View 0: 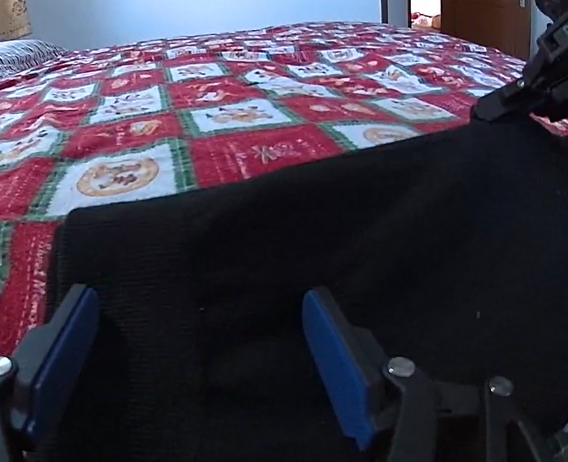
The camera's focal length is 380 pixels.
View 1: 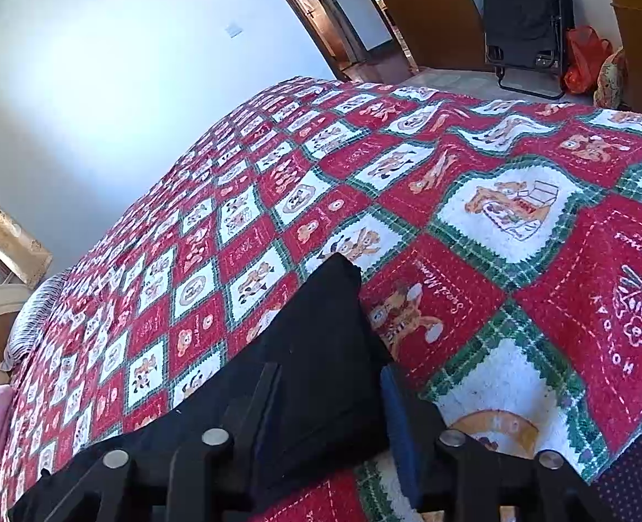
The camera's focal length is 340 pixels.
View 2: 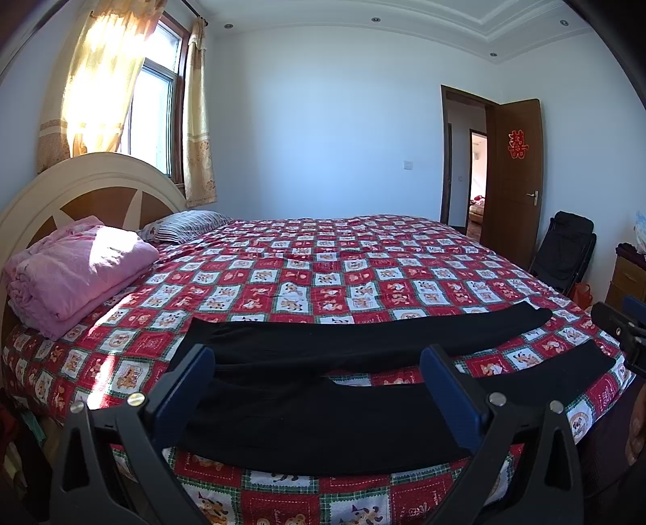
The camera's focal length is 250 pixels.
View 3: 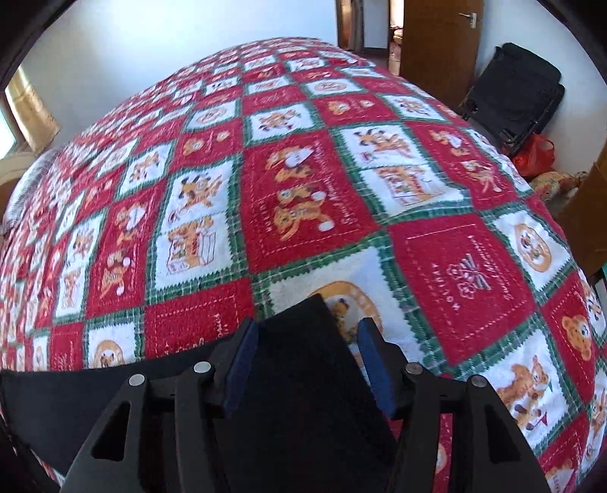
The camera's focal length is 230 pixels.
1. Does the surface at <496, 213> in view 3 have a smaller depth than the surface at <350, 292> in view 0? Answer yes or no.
No
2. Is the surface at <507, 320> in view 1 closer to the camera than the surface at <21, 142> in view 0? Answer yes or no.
Yes
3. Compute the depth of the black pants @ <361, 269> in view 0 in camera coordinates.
13.2 cm
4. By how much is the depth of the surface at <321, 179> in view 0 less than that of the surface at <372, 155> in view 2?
208.2 cm
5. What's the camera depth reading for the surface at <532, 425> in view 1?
9.3 cm
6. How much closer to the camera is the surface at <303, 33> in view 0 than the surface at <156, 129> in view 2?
30.0 cm
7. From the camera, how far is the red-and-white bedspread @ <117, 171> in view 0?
21.1 cm
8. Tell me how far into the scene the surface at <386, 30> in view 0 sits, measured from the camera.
115.3 cm
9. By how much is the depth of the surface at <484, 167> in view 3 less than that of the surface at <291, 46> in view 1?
214.9 cm
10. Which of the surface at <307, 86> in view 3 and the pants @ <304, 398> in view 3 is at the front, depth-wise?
The pants @ <304, 398> in view 3
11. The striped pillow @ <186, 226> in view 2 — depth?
121.4 cm
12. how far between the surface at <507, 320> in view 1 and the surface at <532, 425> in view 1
4.8 cm
